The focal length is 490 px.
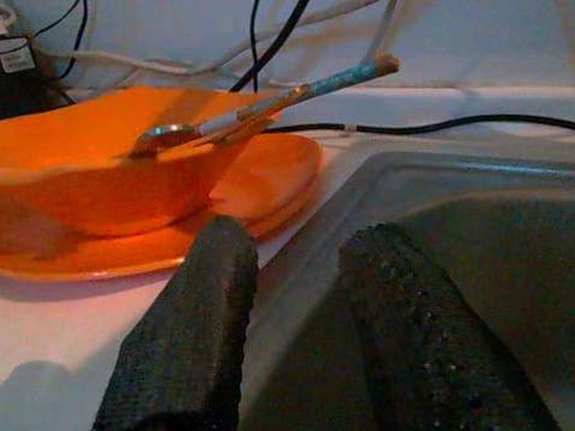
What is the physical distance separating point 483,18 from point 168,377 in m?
0.364

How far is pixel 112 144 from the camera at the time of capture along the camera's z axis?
1.129ft

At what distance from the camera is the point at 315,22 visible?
38.3 cm

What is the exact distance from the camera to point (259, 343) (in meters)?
0.189

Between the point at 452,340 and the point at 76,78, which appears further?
the point at 76,78

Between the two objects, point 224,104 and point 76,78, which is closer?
point 224,104

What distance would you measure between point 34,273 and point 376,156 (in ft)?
0.774

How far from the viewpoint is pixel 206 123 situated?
257 millimetres

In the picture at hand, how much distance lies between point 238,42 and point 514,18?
0.732ft

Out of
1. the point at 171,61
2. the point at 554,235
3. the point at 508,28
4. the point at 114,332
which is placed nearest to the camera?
the point at 114,332

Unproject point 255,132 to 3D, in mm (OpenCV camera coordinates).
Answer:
(-16, -42, 244)

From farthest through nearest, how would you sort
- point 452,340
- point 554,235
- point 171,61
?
point 171,61 > point 554,235 > point 452,340

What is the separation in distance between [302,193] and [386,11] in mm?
177

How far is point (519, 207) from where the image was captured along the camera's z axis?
28.9 centimetres

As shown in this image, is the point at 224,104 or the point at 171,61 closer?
the point at 224,104

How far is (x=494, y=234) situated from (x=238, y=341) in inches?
10.03

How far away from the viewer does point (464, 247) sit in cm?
29.1

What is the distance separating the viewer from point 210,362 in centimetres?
6.3

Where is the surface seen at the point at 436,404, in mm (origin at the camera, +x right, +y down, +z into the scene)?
(19, 24, 62)

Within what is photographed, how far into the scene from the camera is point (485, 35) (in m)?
0.352

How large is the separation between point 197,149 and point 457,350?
173 mm

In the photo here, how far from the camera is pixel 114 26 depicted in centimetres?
49.6

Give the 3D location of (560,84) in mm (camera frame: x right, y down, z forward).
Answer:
(194, -94, 348)
